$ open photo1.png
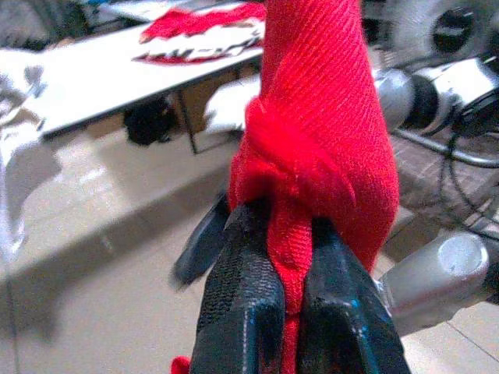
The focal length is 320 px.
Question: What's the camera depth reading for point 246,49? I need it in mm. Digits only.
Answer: 874

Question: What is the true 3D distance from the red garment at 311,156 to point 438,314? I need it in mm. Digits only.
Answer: 437

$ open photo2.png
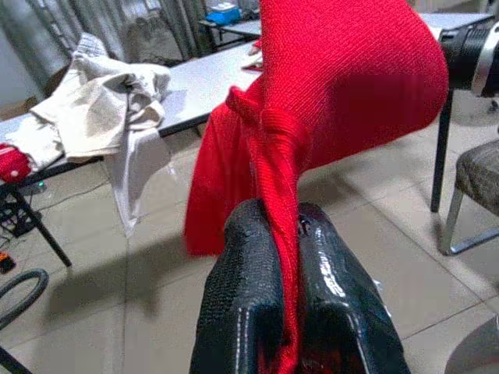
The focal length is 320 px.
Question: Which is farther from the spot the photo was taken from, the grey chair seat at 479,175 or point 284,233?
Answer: grey chair seat at 479,175

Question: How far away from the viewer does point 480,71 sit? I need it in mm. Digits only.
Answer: 306

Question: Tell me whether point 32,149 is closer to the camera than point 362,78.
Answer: No

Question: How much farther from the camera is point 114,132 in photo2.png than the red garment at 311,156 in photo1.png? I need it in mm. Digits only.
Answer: 579

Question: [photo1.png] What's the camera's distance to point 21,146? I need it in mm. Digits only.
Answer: 604

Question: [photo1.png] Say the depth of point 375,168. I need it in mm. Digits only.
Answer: 78

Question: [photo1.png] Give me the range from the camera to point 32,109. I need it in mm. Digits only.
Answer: 624

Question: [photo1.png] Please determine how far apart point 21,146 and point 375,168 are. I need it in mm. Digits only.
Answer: 708

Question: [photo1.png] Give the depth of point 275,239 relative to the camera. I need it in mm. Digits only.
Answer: 64

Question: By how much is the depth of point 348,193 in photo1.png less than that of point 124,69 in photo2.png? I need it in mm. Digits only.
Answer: 644

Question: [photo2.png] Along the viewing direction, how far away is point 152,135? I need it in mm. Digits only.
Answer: 722

